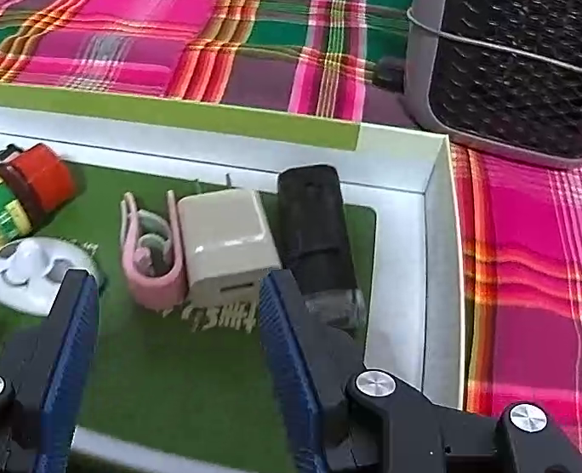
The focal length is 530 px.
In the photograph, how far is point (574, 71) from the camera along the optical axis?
0.196m

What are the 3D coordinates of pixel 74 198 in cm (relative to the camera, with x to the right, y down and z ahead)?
(-9.5, -1.5, 21.6)

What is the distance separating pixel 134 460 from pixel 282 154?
137 mm

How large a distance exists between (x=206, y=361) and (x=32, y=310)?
0.063 meters

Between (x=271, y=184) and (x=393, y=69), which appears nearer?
(x=271, y=184)

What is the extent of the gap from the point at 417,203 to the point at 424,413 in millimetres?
158

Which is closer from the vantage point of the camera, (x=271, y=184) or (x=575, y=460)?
(x=575, y=460)

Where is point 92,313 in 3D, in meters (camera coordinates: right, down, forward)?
(-0.040, 0.017, 0.103)

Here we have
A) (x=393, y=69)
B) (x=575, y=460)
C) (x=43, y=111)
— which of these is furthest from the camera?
(x=393, y=69)

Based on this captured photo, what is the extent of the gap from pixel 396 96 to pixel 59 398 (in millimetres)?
238

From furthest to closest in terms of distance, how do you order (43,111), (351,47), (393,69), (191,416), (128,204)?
1. (351,47)
2. (393,69)
3. (43,111)
4. (128,204)
5. (191,416)

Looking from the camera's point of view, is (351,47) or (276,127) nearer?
(276,127)

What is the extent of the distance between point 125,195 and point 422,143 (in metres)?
0.123

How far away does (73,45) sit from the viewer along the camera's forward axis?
28.6cm

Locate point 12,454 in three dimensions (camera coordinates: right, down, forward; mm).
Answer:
(-39, 35, 66)

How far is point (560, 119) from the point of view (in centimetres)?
21.8

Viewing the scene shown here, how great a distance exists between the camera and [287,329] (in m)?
0.102

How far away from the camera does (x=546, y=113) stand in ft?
0.712

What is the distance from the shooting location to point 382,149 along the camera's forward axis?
21.6 cm

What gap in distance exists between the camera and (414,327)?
0.634 feet

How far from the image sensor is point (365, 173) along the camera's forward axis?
22.6 centimetres

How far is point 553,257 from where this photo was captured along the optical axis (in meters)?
0.217

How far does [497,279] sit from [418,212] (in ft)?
0.152
